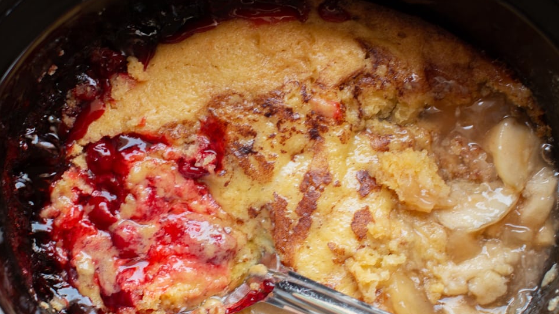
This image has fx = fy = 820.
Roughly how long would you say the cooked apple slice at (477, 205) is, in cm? 3.9
